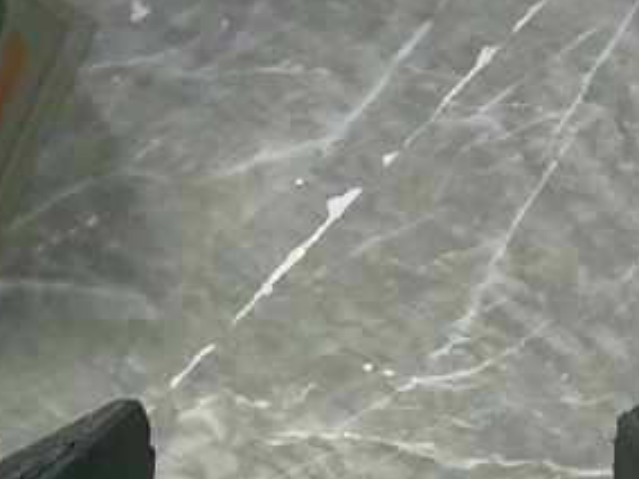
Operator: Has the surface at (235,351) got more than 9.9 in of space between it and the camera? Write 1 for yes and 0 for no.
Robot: 1
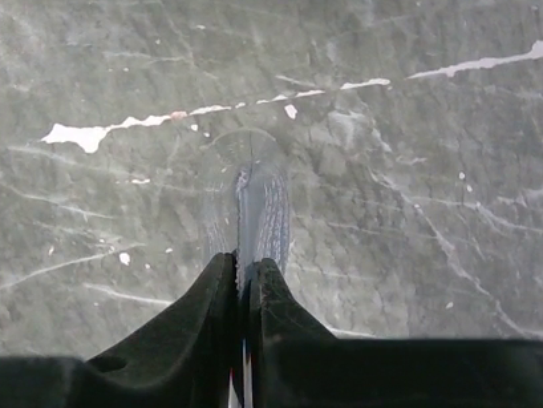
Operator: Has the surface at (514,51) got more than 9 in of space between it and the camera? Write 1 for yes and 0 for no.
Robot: 1
